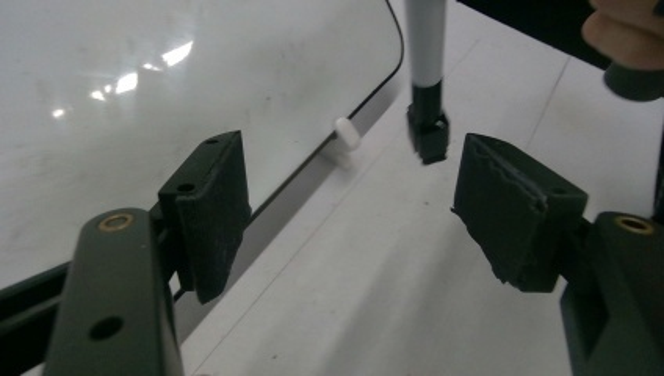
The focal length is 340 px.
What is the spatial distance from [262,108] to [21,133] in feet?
0.327

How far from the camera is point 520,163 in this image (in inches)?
3.53

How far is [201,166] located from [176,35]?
10.0cm

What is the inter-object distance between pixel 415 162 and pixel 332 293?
0.397 ft

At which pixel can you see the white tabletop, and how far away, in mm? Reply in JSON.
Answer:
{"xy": [376, 298], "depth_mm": 196}

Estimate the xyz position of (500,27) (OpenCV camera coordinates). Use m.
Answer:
(0.200, -0.192, 0.402)

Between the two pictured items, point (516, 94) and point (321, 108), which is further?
point (516, 94)

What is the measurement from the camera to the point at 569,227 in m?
0.077

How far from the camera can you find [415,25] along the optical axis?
3.53 inches

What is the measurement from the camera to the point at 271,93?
18.8 cm

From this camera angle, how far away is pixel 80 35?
13.1cm

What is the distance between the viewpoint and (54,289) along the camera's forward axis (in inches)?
2.74

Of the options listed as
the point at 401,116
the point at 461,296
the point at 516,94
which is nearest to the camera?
the point at 461,296

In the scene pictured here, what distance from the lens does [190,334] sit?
0.553 feet

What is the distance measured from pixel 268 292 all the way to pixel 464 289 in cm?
11.9

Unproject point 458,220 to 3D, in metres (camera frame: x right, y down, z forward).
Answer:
(0.088, 0.022, 0.236)

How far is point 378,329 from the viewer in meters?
0.186

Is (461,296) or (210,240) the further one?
(461,296)

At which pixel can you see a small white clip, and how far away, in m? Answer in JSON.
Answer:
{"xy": [346, 135], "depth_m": 0.216}
